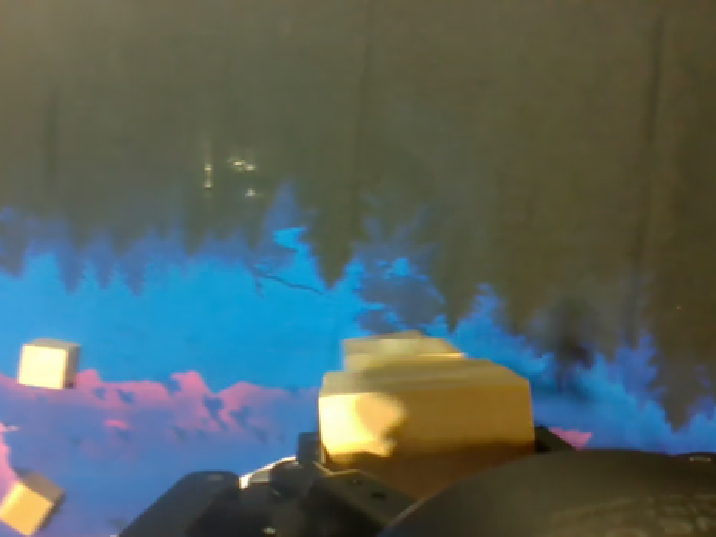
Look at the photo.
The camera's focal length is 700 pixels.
Let's figure out how wide the tan block seen at (33, 499) is.
33 millimeters
From where this photo was taken, how far away is the tan block seen at (33, 499)?
506 millimeters
